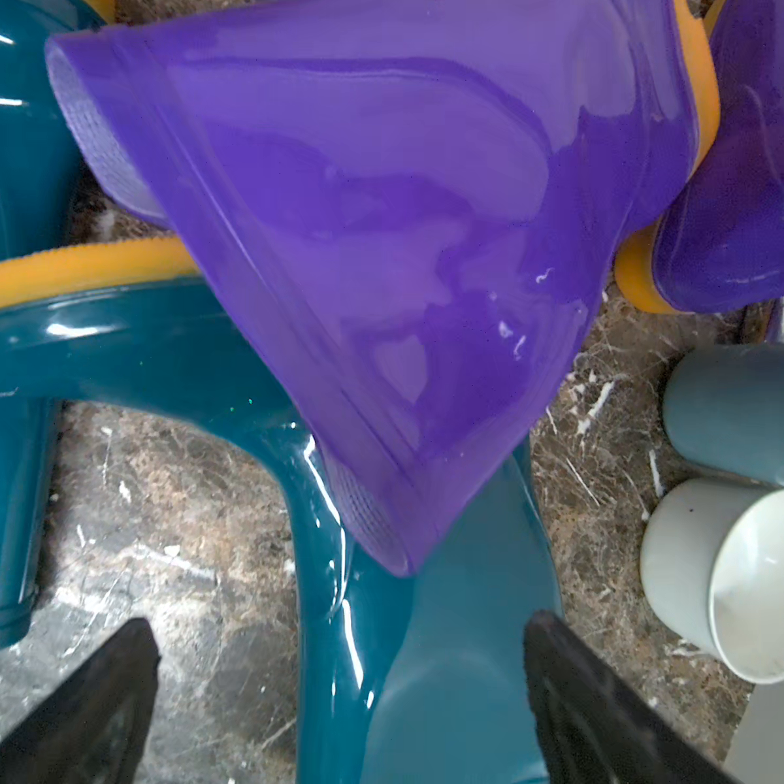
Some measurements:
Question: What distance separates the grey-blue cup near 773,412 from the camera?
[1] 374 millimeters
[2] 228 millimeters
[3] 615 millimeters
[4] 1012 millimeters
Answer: [2] 228 millimeters

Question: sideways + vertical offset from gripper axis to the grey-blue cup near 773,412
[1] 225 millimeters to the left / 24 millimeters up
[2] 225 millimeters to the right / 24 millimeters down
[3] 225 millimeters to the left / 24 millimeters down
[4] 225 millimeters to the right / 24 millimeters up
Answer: [2] 225 millimeters to the right / 24 millimeters down

